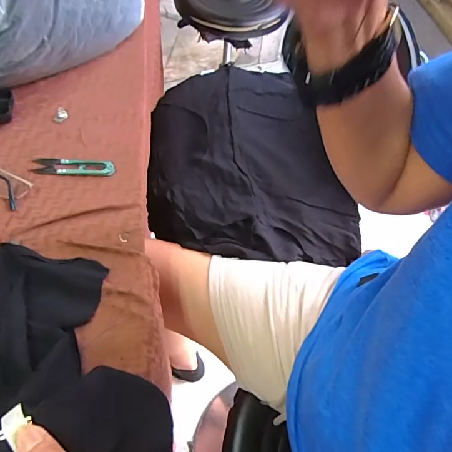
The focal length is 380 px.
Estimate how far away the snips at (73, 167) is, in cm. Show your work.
Opposite edges: (32, 168), (115, 172)
Physical size ≈ 10.6 cm
Size in the image = sqrt((115 - 32)^2 + (172 - 168)^2) = 83 px
Depth = focal length * physical size / size in the image = 380 * 10.6 / 83 = 48.5 cm
